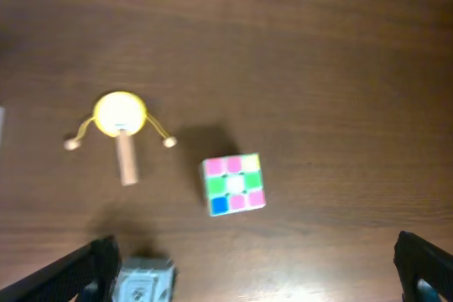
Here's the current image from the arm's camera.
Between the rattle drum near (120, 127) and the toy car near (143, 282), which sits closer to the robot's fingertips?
toy car

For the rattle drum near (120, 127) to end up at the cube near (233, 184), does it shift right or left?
right

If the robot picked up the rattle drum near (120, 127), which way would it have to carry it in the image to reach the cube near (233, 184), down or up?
down

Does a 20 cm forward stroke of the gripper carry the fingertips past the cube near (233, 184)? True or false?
True

